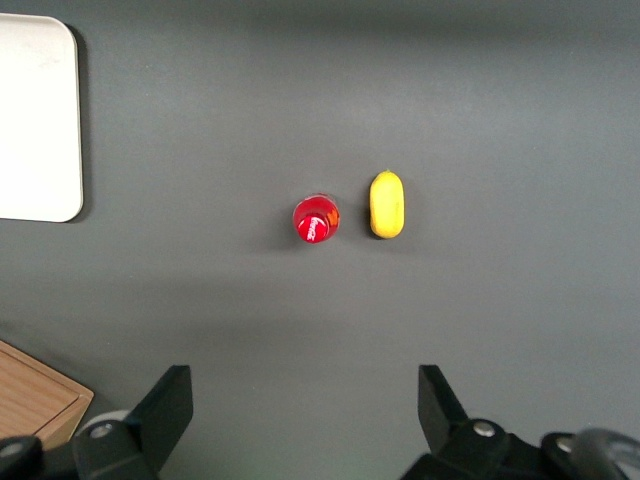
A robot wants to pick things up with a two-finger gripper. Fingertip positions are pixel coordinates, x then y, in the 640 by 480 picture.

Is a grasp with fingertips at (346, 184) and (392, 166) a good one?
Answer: No

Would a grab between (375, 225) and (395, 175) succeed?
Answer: No

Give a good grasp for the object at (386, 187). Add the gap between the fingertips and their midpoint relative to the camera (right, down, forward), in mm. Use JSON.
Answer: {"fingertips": [[362, 203], [408, 203]], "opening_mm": 62, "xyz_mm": [81, -50, 520]}

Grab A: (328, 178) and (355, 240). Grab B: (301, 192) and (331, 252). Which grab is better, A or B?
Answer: B

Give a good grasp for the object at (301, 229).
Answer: [[292, 207], [339, 227]]

